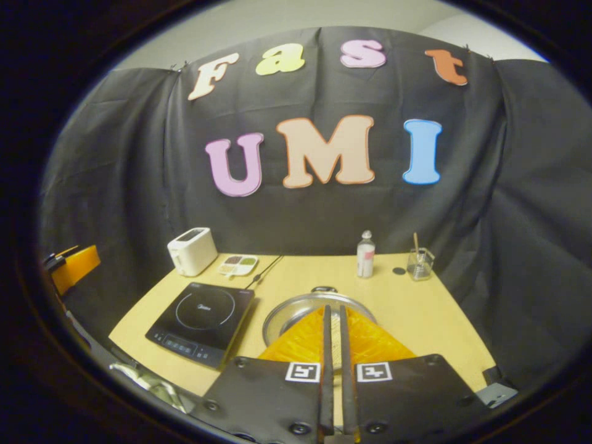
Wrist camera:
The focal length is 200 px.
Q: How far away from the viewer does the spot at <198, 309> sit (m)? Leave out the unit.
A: 0.508
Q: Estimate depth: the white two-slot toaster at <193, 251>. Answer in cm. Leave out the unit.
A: 81.1
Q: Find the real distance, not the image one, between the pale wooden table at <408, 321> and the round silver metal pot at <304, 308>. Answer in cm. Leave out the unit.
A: 30.3
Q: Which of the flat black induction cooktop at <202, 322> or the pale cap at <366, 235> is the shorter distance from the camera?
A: flat black induction cooktop
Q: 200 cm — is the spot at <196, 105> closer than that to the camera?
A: yes
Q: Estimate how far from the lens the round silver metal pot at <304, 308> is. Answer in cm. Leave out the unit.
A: 50.4
